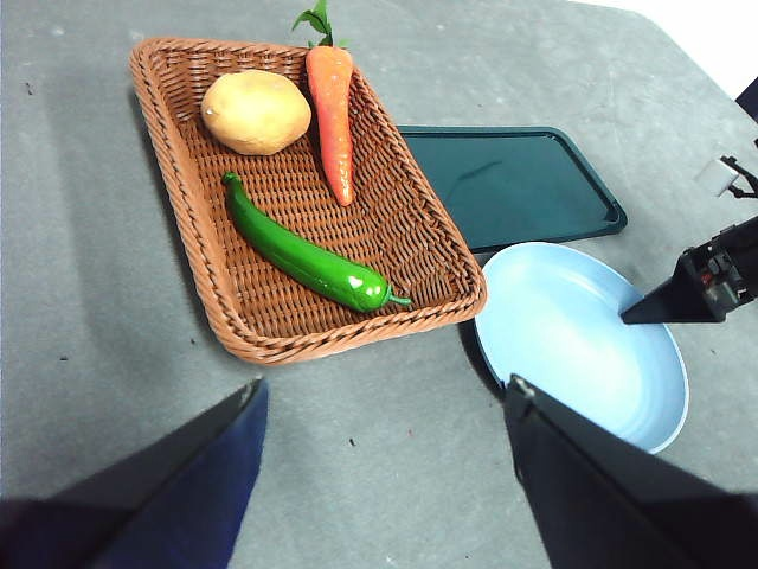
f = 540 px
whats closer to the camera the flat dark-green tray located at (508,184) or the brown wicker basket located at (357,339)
the brown wicker basket

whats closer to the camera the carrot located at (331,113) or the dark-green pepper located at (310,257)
the dark-green pepper

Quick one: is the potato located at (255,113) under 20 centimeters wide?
yes

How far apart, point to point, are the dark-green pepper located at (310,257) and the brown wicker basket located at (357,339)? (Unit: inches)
3 inches

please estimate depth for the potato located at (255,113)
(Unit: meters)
0.40 meters

